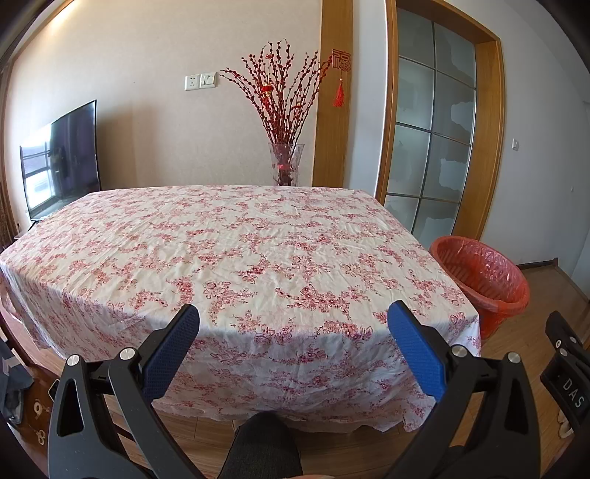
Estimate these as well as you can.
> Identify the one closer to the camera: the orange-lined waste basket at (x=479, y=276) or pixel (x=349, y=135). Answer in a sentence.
In the depth comparison of the orange-lined waste basket at (x=479, y=276) and pixel (x=349, y=135), the closer one is the orange-lined waste basket at (x=479, y=276).
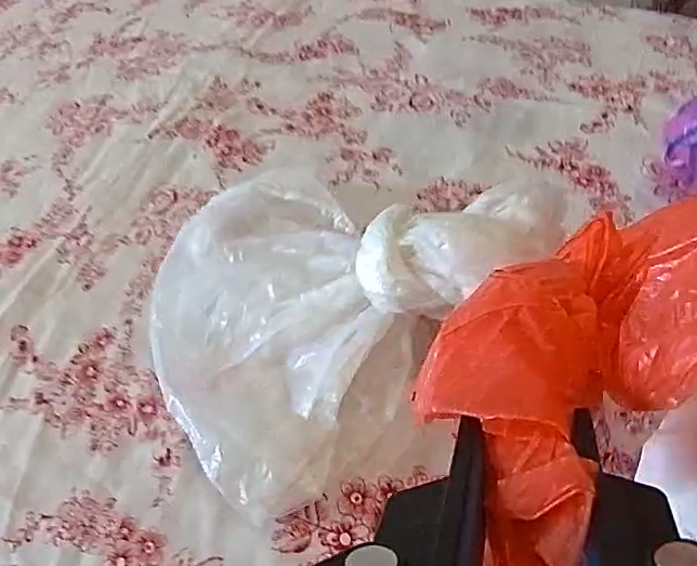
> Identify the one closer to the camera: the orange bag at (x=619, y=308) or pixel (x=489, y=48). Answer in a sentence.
In the depth comparison of the orange bag at (x=619, y=308) and pixel (x=489, y=48), the closer one is the orange bag at (x=619, y=308).
